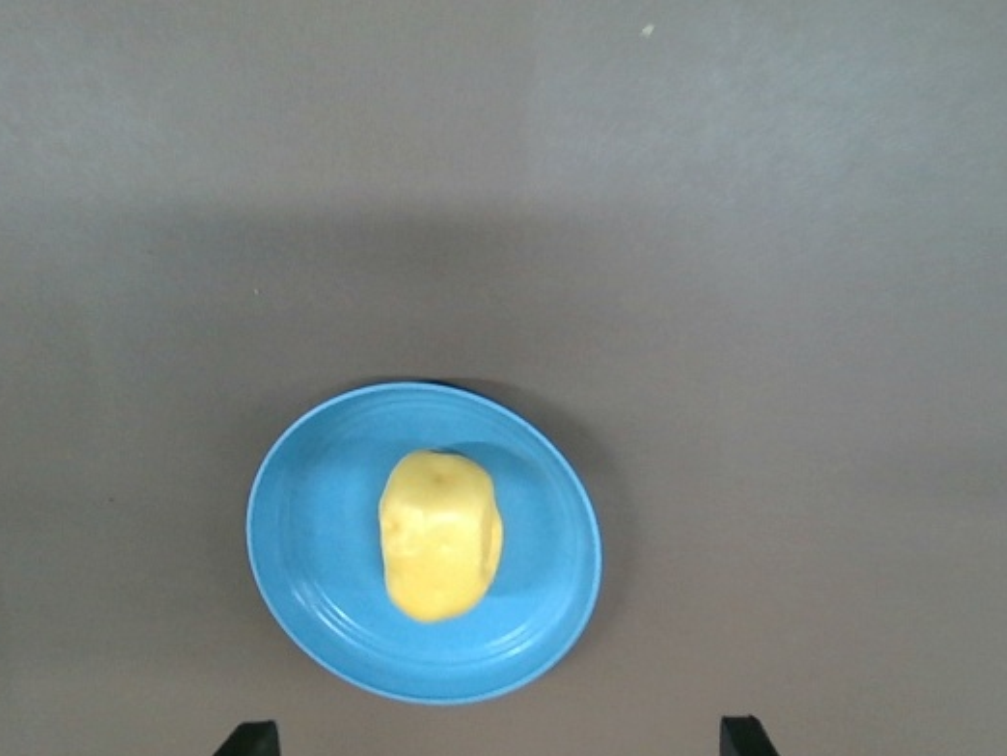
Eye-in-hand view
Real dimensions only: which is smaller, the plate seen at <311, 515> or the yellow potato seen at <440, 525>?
yellow potato
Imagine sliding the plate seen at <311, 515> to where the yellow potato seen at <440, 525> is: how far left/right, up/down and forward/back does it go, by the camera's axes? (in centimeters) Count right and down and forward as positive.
(+8.1, +0.2, -4.5)
